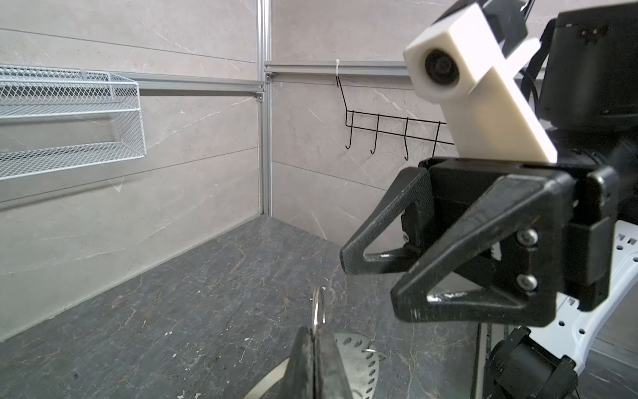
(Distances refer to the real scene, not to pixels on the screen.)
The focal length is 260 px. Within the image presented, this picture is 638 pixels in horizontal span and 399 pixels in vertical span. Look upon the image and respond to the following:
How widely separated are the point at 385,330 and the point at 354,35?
664mm

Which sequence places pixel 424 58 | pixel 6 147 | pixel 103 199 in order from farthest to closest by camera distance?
pixel 103 199 → pixel 6 147 → pixel 424 58

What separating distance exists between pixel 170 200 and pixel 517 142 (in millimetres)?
748

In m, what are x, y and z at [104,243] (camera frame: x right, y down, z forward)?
(-0.485, 0.093, 0.584)

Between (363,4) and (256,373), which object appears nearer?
(256,373)

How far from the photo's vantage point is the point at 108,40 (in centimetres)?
50.7

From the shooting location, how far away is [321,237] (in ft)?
3.03

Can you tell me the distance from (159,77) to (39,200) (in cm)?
32.2

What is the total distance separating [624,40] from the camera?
0.436 ft

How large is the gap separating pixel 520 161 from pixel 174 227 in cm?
77.3

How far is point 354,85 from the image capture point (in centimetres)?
70.7

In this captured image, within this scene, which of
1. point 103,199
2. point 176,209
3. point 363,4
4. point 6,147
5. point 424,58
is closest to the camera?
point 424,58

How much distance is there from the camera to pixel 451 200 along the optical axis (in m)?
0.16

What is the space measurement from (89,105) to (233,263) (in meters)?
0.44

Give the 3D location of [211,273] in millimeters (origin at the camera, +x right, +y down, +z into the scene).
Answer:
(-272, 173, 655)

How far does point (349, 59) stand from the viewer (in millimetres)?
700

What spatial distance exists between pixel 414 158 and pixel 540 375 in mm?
462

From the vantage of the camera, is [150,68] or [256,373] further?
[150,68]

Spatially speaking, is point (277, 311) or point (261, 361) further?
point (277, 311)

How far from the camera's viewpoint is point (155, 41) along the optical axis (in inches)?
22.73

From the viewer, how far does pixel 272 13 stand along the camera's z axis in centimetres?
79.2

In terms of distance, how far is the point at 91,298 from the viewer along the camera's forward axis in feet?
1.82

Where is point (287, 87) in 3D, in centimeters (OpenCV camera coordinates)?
(-10.2, -33.6, 82.8)
